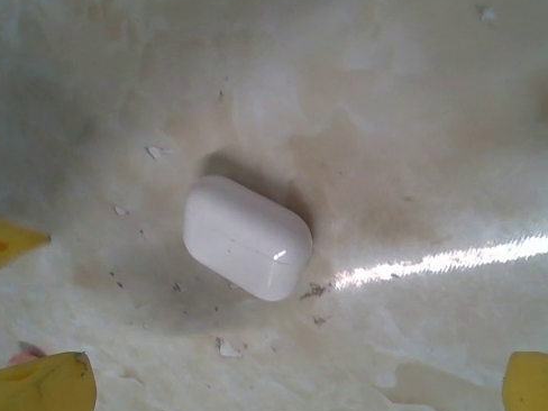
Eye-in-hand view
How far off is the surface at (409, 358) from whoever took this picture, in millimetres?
187 mm.

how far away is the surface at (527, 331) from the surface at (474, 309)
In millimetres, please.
19 mm.

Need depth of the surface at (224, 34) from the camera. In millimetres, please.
172 mm.

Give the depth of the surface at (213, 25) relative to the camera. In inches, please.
6.8 in.

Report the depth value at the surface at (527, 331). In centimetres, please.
15.5 cm.

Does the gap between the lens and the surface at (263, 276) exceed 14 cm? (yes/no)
Yes.

